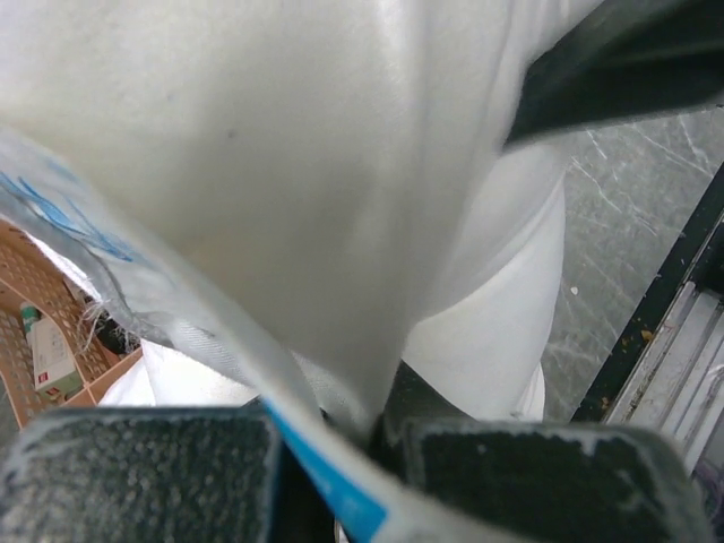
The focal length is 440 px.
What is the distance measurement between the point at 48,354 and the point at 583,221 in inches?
30.20

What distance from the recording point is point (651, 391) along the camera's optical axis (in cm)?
50.3

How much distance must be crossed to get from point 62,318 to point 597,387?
0.70 meters

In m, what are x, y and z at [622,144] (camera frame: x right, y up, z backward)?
(0.411, 0.205, -0.688)

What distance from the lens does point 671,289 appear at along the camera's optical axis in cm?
56.3

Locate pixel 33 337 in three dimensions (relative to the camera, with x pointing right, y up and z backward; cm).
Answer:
(-46.1, -8.9, -61.6)

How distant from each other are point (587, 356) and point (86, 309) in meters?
0.69

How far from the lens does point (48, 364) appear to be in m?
0.59

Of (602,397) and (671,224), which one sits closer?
(602,397)

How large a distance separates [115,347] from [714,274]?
0.78 meters

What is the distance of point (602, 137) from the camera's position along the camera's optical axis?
70.0cm

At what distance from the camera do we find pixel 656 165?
25.93 inches

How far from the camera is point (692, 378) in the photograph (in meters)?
0.50

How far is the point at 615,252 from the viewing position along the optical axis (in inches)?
23.54

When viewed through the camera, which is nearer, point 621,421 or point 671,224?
point 621,421

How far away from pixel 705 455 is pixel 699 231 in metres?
0.30

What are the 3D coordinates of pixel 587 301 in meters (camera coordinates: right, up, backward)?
(0.294, -0.035, -0.570)

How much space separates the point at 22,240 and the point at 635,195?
2.880 ft

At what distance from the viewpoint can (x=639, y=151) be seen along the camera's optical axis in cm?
67.7

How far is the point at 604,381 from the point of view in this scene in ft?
1.71
